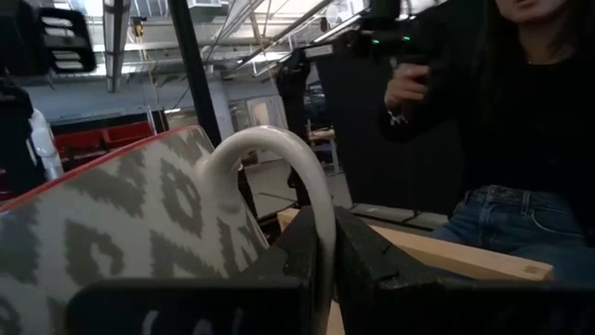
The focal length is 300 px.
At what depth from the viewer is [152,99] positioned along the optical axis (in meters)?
4.622

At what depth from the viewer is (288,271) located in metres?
0.062

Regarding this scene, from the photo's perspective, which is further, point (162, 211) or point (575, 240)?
point (575, 240)

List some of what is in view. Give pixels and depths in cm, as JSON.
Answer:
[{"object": "person", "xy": [507, 121], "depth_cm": 57.2}]

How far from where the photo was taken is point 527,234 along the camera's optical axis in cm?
57.6

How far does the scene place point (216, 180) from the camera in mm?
98

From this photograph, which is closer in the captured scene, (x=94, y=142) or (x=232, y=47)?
(x=94, y=142)

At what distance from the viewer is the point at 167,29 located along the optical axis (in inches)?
171.31

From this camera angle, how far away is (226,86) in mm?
4980

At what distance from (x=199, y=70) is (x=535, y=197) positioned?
32.47 inches

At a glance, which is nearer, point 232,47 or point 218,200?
point 218,200

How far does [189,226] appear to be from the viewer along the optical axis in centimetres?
9.0

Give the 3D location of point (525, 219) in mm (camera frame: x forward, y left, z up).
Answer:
(584, -444, -96)

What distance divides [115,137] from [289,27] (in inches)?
119.00

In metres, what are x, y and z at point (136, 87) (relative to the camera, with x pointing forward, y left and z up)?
(4.593, 2.511, 1.263)

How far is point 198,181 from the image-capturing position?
0.316 ft

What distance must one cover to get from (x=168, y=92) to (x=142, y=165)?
5.159 meters
